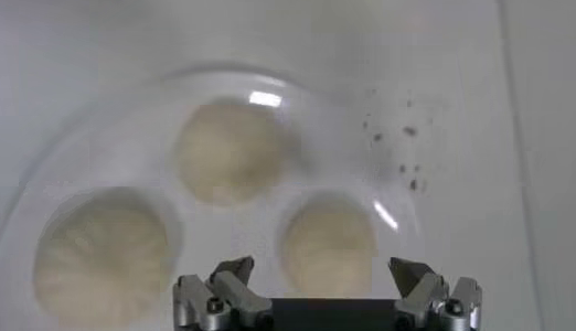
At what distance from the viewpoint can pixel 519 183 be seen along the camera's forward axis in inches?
14.50

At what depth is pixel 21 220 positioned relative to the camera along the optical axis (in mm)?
249

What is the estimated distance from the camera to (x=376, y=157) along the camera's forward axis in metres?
0.326

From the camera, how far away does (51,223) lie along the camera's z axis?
0.817 feet

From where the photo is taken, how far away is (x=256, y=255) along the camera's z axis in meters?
0.288

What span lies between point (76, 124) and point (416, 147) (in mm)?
286

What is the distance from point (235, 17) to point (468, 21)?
0.250 metres

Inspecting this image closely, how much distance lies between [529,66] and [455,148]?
14.0 cm

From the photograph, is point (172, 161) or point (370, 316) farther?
point (172, 161)

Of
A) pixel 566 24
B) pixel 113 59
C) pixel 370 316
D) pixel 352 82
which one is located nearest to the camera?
pixel 370 316

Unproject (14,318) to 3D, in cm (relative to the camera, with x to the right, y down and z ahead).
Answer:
(-17.9, 10.0, 24.0)

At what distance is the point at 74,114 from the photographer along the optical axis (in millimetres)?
274

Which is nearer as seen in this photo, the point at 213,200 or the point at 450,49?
the point at 213,200

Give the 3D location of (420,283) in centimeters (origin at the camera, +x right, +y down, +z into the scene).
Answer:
(6.5, 5.8, 17.2)

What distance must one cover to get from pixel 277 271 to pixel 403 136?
0.564 feet

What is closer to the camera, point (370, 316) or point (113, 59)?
point (370, 316)

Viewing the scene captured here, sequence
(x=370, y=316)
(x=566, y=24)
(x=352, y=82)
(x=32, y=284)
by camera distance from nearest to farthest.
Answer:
1. (x=370, y=316)
2. (x=32, y=284)
3. (x=352, y=82)
4. (x=566, y=24)

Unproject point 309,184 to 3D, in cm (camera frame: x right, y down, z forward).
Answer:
(1.9, 1.7, 30.9)

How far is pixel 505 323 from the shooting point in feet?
1.111

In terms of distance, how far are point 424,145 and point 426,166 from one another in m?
0.021

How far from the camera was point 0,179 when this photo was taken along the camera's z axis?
0.256 metres

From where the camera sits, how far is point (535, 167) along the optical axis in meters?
0.373

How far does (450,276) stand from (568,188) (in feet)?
0.527
